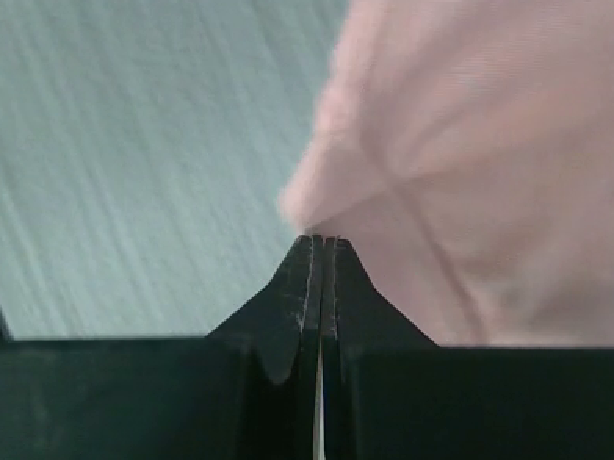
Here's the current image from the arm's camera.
The distance from the camera to pixel x=124, y=172 minus the distance to pixel x=395, y=235 comes out to 6.1 cm.
From the lens, pixel x=433, y=32 is about 14.1 cm away.
Of pixel x=83, y=57 and pixel x=511, y=77, the shallower in depth is pixel x=511, y=77.
The range from the camera to pixel x=240, y=384 is 4.1 cm.
From pixel x=83, y=57 to pixel x=240, y=384 it is 20.8 cm.
In this image, the depth of pixel x=111, y=77 is roughly 21.8 cm.
Pixel x=111, y=77 and pixel x=511, y=77 sit about 14.2 cm from each other.
